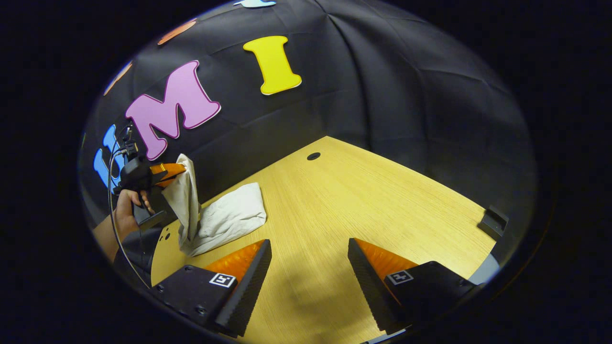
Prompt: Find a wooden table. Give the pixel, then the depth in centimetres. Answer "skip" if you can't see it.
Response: (363,201), 31cm

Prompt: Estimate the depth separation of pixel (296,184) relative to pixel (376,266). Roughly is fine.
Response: Approx. 39cm.

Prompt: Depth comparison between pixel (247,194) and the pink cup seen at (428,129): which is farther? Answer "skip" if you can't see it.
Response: skip

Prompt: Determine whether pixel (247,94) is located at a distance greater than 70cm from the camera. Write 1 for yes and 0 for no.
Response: 0

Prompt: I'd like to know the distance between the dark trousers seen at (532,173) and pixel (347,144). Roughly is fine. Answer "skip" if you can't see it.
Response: skip

